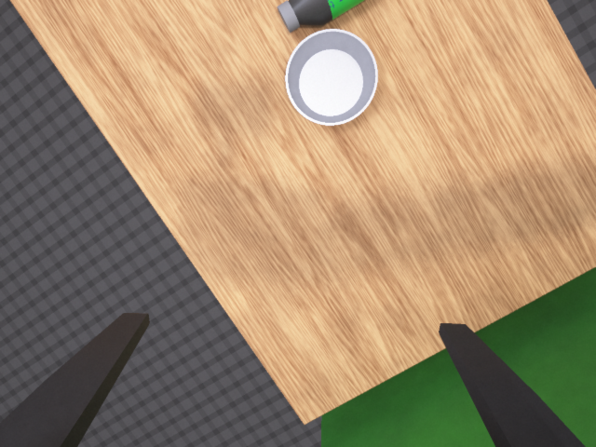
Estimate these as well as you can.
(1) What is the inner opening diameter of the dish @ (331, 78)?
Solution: 0.100 meters.
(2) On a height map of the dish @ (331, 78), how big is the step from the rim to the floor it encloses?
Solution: 0.028 meters.
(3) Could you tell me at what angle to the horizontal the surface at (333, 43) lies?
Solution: 63°.
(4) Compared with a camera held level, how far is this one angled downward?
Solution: 80°.
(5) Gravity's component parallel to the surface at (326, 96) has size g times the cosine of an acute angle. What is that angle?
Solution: 90°.
